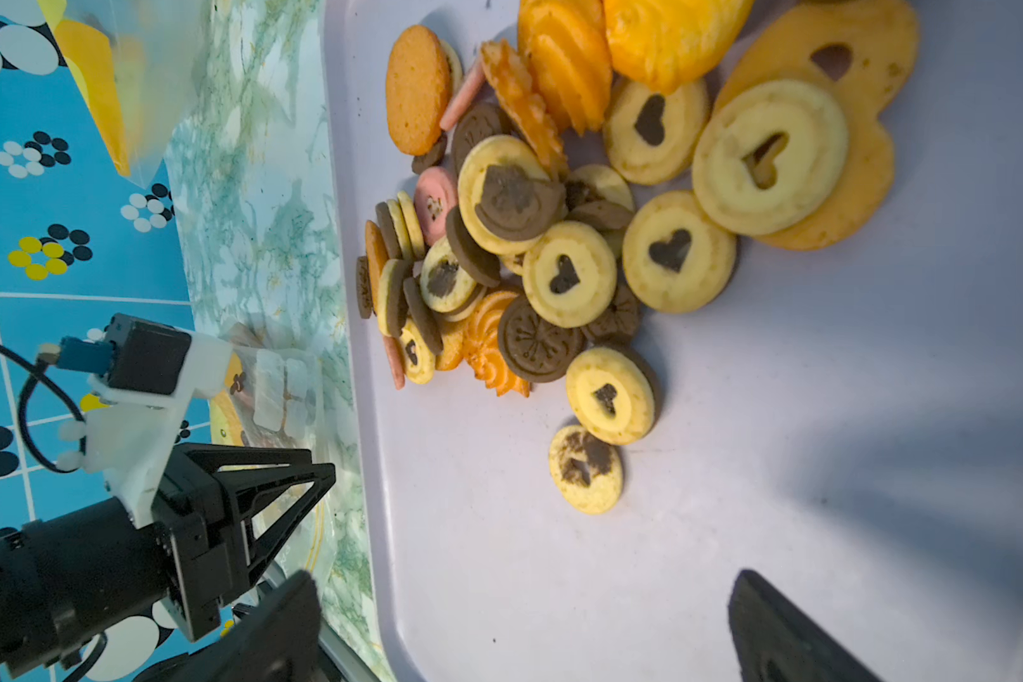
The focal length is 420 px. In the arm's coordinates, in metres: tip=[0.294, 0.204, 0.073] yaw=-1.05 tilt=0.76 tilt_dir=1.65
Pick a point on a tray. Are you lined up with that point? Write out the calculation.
Tray: at (866, 452)
Spot straight below the gripper: (640, 489)
Error right in the image ≈ 0.056 m
Error up in the image ≈ 0.028 m
Image right, in the arm's axes = (cos(yaw), sin(yaw)) = (cos(-1.05), sin(-1.05)) = (0.498, -0.867)
Image up, in the arm's axes = (-sin(yaw), cos(yaw)) = (0.867, 0.498)
Move = error right · image right + error up · image up = 0.056 · (0.498, -0.867) + 0.028 · (0.867, 0.498) = (0.052, -0.035) m
New position = tip + move = (0.294, 0.204) + (0.052, -0.035) = (0.346, 0.169) m
Length of the move = √(0.052² + (-0.035)²) = 0.063 m
Lined up (within 0.02 m)? 0.063 ≥ 0.02, so no
